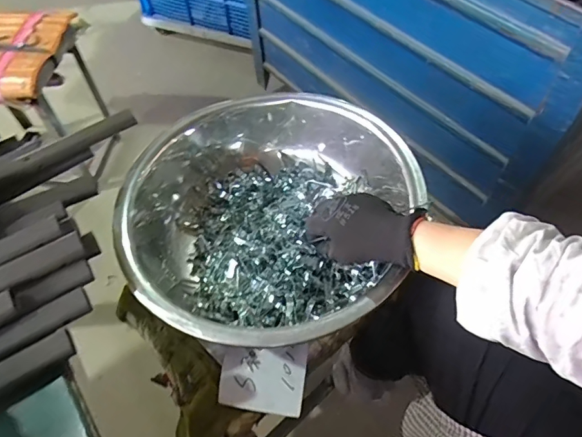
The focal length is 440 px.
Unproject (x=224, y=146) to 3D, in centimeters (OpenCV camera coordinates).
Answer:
(-10.5, -11.4, 69.5)

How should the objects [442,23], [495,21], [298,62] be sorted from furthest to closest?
[298,62]
[442,23]
[495,21]

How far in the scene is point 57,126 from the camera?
1239 millimetres

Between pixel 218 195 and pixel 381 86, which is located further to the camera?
pixel 381 86

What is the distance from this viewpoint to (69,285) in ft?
1.475

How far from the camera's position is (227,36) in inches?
71.22

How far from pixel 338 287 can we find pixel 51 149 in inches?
15.61

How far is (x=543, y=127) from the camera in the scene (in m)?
0.783

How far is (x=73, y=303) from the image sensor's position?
17.43 inches

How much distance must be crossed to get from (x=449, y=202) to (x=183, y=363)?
2.677 feet

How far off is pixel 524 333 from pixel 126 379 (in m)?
1.064

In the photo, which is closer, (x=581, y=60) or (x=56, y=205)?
(x=56, y=205)

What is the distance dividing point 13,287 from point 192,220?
0.268 m

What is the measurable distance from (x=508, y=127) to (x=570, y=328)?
0.598m

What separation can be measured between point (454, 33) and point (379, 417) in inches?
31.79

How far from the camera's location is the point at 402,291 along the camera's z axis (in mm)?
581

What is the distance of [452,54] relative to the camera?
870 mm

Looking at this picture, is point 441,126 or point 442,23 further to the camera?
point 441,126

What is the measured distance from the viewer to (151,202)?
0.649 metres

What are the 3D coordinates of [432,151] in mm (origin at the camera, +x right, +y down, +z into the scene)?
(344, -163, 1075)

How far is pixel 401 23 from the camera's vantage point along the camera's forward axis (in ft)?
3.027

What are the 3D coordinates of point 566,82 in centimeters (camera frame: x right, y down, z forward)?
(44.3, -21.8, 71.2)

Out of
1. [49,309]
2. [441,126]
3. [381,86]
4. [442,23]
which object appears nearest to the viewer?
[49,309]
